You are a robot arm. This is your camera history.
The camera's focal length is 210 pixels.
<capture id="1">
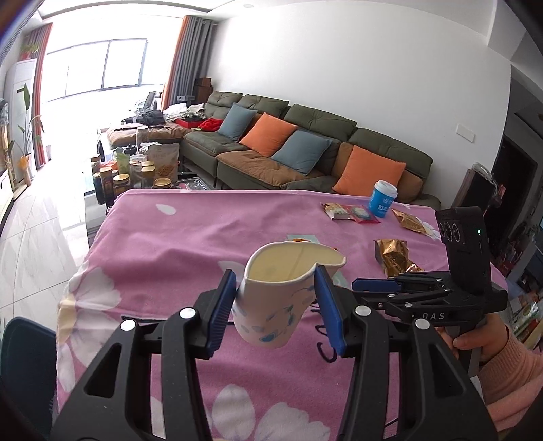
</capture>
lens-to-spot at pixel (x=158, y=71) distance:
10.6 feet.
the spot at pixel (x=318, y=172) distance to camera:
5.3 feet.
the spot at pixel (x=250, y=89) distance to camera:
7.7 feet.
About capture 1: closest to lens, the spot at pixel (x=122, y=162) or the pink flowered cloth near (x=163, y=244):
The pink flowered cloth near (x=163, y=244).
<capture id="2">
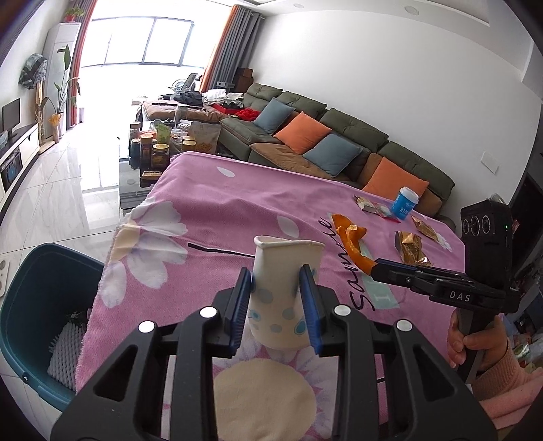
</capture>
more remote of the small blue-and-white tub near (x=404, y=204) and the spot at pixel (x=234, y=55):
The spot at pixel (x=234, y=55).
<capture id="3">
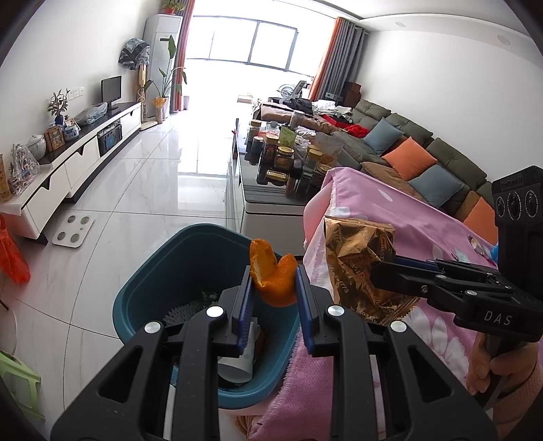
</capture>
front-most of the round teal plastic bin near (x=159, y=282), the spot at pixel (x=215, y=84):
The round teal plastic bin near (x=159, y=282).
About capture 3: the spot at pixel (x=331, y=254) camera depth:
0.4 feet.
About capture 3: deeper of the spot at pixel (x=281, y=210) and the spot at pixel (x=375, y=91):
The spot at pixel (x=375, y=91).
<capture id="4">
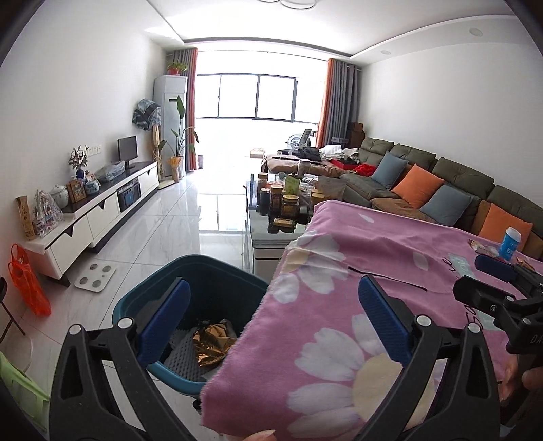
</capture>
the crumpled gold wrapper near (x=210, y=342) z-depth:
0.9 feet.
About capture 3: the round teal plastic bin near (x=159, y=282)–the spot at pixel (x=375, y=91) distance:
11.5 feet.
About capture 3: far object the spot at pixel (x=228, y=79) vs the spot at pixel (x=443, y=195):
The spot at pixel (x=228, y=79).
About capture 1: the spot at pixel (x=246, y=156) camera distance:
5.3 feet.
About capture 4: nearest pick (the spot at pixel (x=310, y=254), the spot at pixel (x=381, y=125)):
The spot at pixel (x=310, y=254).
